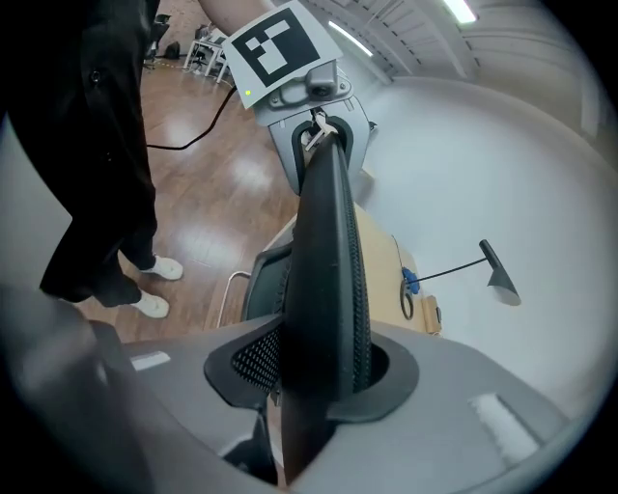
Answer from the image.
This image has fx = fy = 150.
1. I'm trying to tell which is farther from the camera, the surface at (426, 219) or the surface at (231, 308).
the surface at (426, 219)
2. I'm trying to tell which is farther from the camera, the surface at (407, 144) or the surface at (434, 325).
the surface at (407, 144)
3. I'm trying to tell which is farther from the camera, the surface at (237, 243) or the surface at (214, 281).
the surface at (237, 243)
